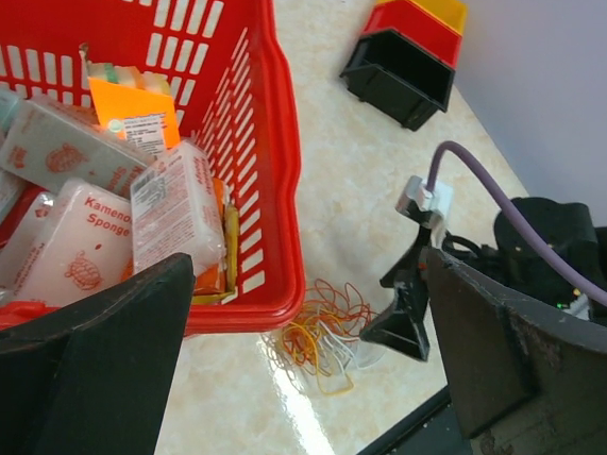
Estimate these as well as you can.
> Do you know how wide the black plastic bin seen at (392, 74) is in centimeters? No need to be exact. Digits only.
13
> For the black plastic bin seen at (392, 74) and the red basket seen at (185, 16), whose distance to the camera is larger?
black plastic bin
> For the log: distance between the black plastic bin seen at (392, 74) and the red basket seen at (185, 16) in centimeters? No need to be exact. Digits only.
38
